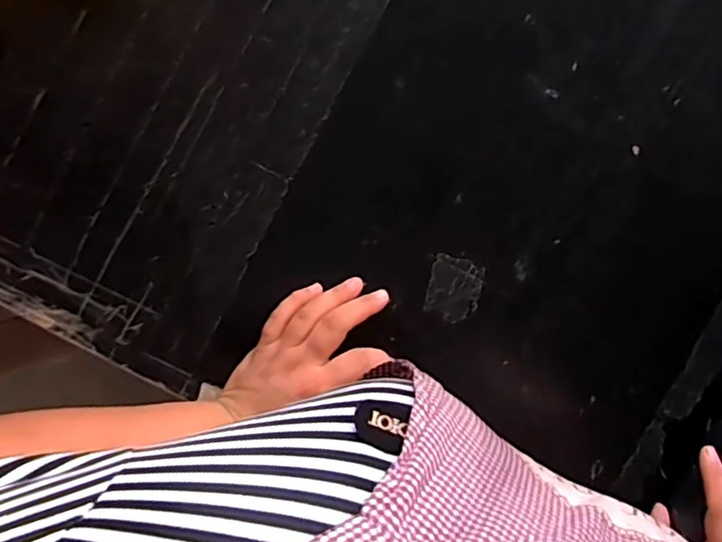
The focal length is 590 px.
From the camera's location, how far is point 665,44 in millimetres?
436

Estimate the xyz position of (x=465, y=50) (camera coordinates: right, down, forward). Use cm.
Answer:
(8.4, -17.4, 45.3)

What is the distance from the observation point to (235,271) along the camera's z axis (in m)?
0.492

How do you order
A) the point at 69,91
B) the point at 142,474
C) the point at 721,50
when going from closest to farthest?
the point at 142,474 < the point at 721,50 < the point at 69,91

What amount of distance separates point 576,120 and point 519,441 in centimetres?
26.9

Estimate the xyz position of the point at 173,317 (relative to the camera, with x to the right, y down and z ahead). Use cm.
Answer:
(-14.9, 3.7, 50.0)

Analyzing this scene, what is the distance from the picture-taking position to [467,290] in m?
0.479

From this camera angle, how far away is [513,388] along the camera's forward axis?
0.489 meters

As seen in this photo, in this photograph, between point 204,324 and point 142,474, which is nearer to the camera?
point 142,474

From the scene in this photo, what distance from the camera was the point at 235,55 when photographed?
475 millimetres

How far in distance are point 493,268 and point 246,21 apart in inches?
10.96

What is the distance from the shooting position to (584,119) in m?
0.451

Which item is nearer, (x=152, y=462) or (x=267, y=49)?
(x=152, y=462)

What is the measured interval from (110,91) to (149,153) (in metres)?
0.056

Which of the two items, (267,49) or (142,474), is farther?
(267,49)

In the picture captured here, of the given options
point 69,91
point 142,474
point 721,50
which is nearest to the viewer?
point 142,474

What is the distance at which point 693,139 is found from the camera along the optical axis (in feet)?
1.437

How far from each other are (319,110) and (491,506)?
12.57 inches

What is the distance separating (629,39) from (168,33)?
1.189 feet

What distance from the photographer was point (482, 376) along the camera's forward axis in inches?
19.22

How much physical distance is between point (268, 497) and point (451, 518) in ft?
0.267

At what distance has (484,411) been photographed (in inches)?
19.31

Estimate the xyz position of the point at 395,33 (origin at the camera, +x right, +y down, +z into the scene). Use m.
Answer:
(0.029, -0.188, 0.459)
